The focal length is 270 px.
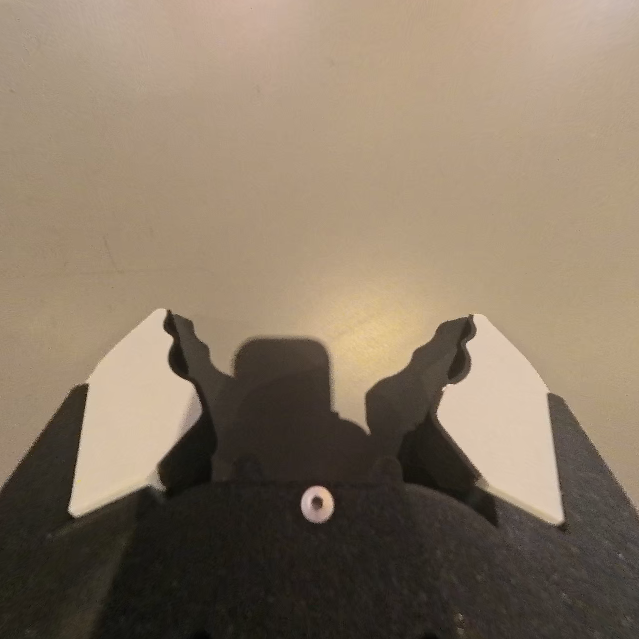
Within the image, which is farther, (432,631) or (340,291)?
(340,291)

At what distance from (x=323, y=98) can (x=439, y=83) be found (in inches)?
2.60

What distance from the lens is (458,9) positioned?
0.157 m

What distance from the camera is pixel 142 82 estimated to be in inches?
6.20

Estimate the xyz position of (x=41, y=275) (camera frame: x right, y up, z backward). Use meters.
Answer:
(-0.148, 0.023, -0.143)

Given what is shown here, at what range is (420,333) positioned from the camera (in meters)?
0.133

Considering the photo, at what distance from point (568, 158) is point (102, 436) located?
23.0cm

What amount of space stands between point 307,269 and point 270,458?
0.308 ft

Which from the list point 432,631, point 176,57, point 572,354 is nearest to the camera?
point 432,631

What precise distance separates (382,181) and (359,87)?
6.0 cm

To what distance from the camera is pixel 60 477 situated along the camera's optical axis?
0.056 metres

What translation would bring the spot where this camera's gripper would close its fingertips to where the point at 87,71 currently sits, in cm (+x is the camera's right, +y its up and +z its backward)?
(-13.8, 13.8, -1.6)

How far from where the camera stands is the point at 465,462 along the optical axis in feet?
0.198

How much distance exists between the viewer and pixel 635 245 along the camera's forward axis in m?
0.135

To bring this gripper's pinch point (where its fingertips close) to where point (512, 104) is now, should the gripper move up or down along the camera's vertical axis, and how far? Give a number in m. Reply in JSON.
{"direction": "up", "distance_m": 0.109}

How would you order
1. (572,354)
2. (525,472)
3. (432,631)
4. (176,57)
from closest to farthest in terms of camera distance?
1. (432,631)
2. (525,472)
3. (572,354)
4. (176,57)

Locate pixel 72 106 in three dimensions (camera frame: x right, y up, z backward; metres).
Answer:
(-0.144, 0.124, -0.156)

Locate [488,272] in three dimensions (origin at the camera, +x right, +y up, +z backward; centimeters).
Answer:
(8.6, 2.4, -13.6)

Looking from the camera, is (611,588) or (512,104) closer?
(611,588)

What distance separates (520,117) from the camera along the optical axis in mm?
147

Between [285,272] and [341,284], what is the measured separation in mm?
30

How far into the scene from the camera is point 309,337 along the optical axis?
0.135m

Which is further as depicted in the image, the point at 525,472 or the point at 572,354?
the point at 572,354

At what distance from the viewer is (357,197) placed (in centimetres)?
14.4

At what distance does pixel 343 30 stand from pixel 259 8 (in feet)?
0.175

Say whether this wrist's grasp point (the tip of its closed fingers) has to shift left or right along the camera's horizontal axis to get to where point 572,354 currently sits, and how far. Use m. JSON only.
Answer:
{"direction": "right", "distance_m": 0.122}

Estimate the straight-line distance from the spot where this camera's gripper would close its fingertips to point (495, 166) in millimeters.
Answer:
119
